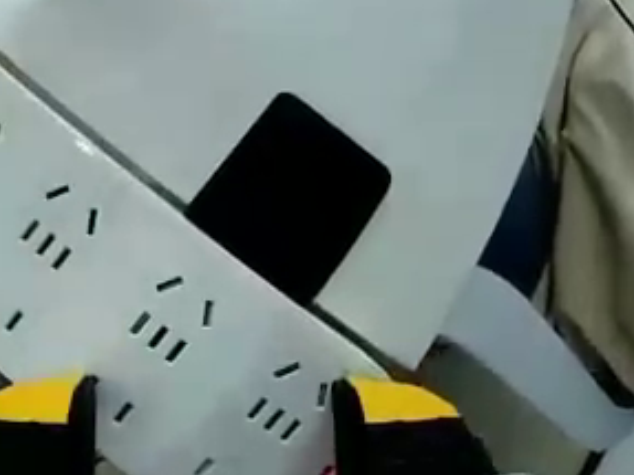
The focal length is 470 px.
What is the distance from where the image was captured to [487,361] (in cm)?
27.9

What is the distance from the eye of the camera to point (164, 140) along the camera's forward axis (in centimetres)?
13.8

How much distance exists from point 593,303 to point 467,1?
273 mm

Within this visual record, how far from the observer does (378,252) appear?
0.157 meters

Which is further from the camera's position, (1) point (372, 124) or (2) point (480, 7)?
(2) point (480, 7)

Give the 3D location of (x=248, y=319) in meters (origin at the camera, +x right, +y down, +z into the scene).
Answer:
(-0.019, 0.023, 0.129)

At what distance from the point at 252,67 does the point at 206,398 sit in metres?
0.108

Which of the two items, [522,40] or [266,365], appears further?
[522,40]

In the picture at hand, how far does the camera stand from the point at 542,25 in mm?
198

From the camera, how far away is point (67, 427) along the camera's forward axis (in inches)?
2.98

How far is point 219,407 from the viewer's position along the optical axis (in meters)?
0.125

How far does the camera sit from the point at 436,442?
85 mm

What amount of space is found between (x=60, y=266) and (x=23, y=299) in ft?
0.051

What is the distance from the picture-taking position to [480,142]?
0.175 metres

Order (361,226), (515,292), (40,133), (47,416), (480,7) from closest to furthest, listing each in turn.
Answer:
(47,416)
(40,133)
(361,226)
(480,7)
(515,292)

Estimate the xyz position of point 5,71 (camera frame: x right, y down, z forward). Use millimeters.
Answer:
(-96, -50, 113)

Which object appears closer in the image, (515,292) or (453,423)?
(453,423)

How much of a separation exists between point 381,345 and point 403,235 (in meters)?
0.038

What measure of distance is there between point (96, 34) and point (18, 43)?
0.029 metres

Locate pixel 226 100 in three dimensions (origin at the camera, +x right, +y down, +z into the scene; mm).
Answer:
(-29, -45, 146)

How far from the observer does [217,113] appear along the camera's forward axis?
14.4cm

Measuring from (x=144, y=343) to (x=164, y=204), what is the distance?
0.040 m

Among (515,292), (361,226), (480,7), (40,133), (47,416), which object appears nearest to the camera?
(47,416)
